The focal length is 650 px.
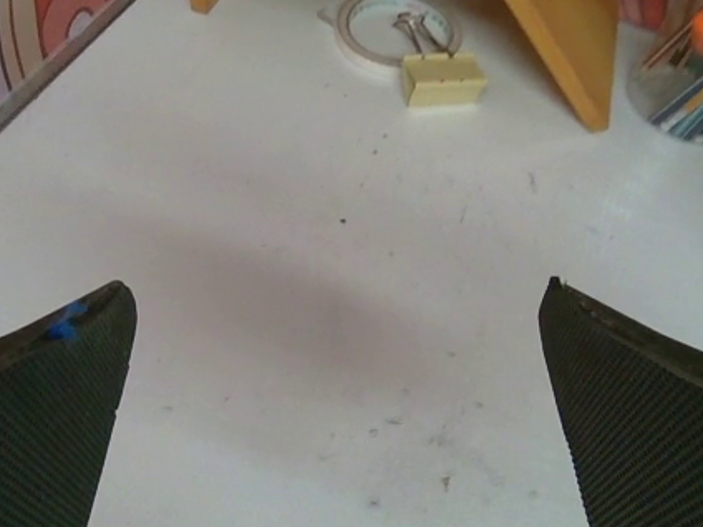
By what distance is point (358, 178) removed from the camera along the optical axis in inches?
15.44

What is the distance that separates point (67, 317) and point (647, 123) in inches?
17.27

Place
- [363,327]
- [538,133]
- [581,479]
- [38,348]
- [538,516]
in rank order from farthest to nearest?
1. [538,133]
2. [363,327]
3. [538,516]
4. [581,479]
5. [38,348]

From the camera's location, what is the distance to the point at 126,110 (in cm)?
39.8

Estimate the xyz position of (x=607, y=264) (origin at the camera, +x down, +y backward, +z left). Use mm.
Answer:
(0, -381, -149)

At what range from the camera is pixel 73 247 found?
34.2cm

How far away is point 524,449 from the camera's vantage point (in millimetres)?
315

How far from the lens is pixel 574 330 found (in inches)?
5.15

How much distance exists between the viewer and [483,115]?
43.6cm

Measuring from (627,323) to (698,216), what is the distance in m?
0.342

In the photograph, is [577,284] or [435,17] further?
[435,17]

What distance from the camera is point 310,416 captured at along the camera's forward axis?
1.016 feet

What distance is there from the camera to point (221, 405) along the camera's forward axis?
30.7cm

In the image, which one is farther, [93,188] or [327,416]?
[93,188]

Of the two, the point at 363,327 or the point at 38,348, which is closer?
the point at 38,348

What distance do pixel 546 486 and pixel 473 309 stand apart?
9.4 centimetres

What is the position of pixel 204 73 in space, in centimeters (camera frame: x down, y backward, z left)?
(-12.6, -42.5, 9.8)

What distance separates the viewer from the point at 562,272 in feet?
1.226

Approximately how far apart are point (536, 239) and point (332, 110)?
0.503 feet

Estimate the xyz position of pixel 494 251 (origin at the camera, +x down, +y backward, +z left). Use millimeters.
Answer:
(-8, -375, -82)

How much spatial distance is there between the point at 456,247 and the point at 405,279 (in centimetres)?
3.9

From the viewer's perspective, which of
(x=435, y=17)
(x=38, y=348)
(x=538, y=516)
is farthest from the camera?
(x=435, y=17)

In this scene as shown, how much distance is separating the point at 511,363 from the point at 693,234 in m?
0.161
